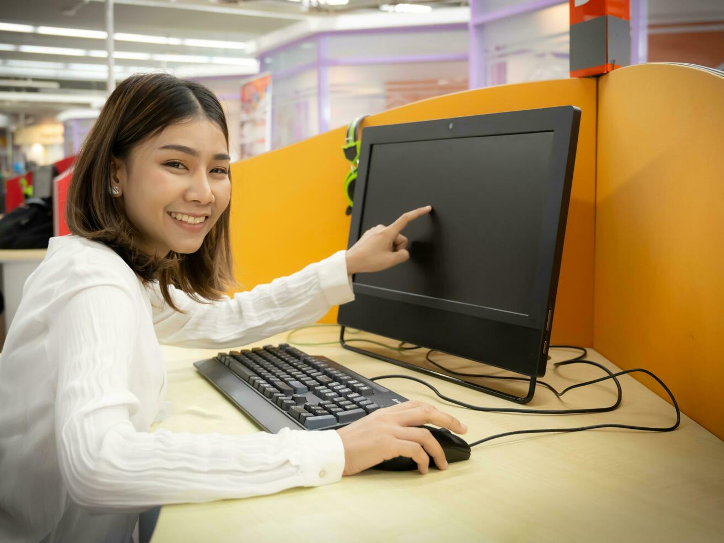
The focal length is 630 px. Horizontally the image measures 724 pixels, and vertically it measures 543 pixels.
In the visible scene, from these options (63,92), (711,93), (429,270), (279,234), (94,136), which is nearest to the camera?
(711,93)

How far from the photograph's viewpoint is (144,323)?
0.75 m

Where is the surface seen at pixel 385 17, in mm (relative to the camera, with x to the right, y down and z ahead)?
(256, -2778, 6860)

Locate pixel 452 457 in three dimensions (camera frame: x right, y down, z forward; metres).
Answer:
(0.09, 0.19, 0.65)

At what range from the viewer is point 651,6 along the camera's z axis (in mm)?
4254

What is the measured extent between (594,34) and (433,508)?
0.85 meters

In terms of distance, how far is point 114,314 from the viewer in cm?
65

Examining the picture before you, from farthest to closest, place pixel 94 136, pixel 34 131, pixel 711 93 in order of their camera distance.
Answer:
pixel 34 131 > pixel 94 136 > pixel 711 93

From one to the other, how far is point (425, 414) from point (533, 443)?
0.45ft

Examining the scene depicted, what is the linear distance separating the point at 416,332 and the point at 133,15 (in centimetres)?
822

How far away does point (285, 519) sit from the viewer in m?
0.53

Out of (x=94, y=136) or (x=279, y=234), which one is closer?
(x=94, y=136)

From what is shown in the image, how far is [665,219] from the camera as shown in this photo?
85 cm

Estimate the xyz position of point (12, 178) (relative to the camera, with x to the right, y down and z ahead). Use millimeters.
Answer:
(-2819, -748, 5103)

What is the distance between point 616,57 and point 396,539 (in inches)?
35.2

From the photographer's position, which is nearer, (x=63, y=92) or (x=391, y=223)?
(x=391, y=223)

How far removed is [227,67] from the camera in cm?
924

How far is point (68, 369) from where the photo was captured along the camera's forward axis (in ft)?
2.00

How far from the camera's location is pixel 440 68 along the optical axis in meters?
6.99

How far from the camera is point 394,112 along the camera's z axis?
4.34 ft

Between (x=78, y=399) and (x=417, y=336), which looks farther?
(x=417, y=336)

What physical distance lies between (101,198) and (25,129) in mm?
18122

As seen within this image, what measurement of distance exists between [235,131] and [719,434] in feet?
27.7
